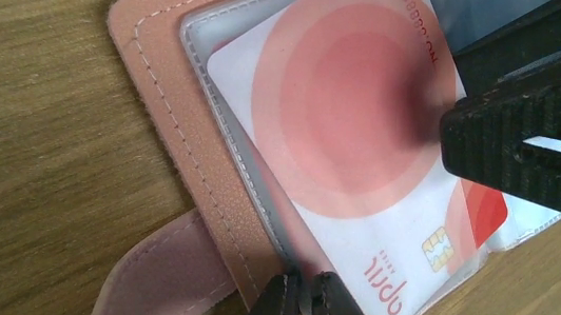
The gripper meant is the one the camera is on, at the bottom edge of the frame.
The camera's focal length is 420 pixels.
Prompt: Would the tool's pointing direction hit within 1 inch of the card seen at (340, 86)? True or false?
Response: false

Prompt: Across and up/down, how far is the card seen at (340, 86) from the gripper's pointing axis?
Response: 0.3 inches right, 1.8 inches up

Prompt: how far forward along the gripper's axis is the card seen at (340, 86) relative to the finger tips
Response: 0.7 inches

